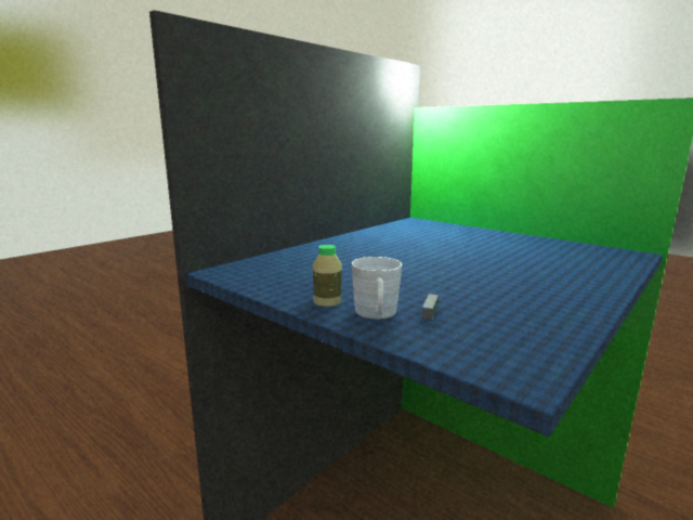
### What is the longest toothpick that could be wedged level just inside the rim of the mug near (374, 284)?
8.2 cm

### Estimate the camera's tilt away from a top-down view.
74 deg

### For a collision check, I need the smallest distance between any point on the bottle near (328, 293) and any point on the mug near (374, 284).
3.0 cm

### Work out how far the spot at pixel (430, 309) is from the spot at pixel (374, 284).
10.4 cm

